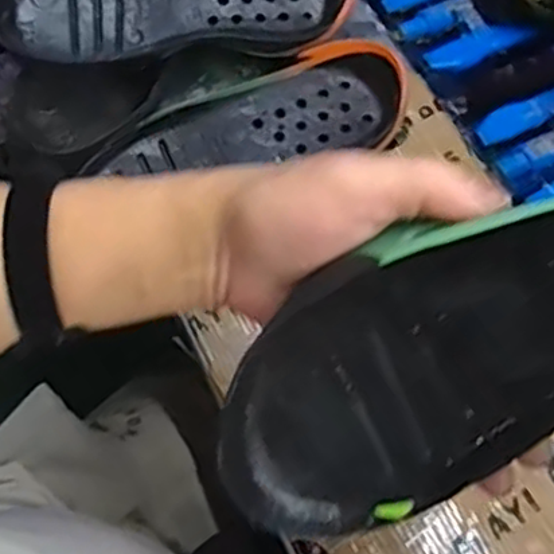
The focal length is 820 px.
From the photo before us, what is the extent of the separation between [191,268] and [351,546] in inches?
9.07

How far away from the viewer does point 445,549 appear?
19.77 inches

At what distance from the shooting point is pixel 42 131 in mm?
557

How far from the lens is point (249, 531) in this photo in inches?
21.55

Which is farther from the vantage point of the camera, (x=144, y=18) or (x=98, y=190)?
(x=144, y=18)

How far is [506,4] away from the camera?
656 mm

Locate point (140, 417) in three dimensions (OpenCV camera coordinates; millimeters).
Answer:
(-104, 104, 635)

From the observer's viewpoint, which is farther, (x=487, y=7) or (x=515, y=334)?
(x=487, y=7)

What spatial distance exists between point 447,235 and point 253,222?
0.245 feet

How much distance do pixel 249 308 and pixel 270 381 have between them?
0.110 ft

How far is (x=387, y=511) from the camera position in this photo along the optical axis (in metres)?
0.338

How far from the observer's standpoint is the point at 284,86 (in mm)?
565

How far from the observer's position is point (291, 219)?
1.025ft

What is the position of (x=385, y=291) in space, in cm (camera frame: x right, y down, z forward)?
(4.1, 0.4, 32.3)

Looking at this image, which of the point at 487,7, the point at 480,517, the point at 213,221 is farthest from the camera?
the point at 487,7

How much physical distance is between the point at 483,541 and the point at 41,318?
0.385 meters

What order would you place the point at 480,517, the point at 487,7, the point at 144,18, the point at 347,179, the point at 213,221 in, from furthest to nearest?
the point at 487,7 → the point at 144,18 → the point at 480,517 → the point at 213,221 → the point at 347,179

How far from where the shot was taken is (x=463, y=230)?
0.296 metres

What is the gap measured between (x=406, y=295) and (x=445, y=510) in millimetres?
230

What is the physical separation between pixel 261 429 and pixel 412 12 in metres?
0.447

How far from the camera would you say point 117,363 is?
0.726 metres

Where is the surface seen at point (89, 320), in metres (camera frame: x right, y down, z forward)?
(-0.084, 0.019, 0.367)

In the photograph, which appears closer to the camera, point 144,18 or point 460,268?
point 460,268
